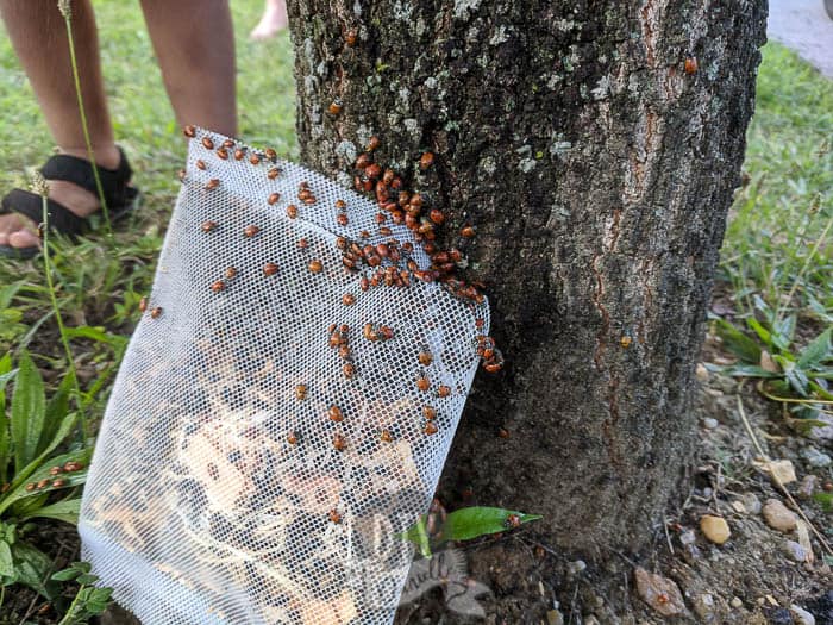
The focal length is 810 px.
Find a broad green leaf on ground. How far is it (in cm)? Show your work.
Location: (26, 411)
Endpoints: (24, 466), (27, 352)
Apparent span = sqrt((27 - 24)^2 + (466 - 352)^2) = 114 px
Physical span ≈ 6.3 cm
Distance from the camera = focal length * physical span / apparent span = 810 * 6.3 / 114 = 44.8 cm
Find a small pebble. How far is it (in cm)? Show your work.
Location: (659, 593)
Endpoints: (633, 572), (683, 612)
Apparent span = sqrt((683 - 633)^2 + (612 - 572)^2) = 64 px
Physical span ≈ 3.4 cm
Distance from the camera = focal length * physical span / apparent span = 810 * 3.4 / 64 = 43.0 cm
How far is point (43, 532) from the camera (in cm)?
42.8
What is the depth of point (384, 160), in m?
0.372
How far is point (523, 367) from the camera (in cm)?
39.5
